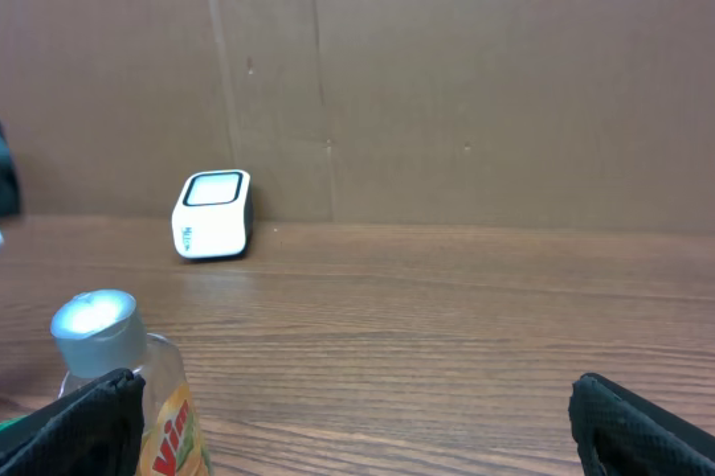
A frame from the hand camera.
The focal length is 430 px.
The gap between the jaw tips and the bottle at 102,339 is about 127 mm.
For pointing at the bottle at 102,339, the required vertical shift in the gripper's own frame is down.
